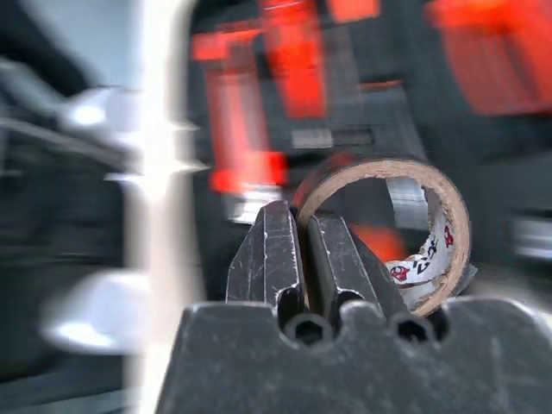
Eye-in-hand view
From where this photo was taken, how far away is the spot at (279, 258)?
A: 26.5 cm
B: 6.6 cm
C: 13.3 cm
B

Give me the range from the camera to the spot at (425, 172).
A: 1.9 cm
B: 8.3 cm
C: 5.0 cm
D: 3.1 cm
B

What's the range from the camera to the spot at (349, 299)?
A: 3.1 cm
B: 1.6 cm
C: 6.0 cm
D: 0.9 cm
C

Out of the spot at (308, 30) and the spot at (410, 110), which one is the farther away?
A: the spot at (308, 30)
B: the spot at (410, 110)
A

